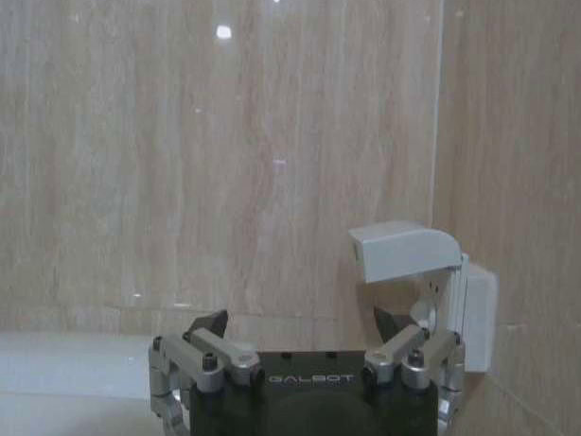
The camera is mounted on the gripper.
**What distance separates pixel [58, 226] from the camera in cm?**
43.8 centimeters

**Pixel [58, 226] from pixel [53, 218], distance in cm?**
1.2 centimeters

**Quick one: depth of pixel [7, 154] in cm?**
43.6 centimeters

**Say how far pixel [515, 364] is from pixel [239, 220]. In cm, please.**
34.2 centimeters

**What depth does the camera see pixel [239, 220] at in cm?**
44.2 centimeters

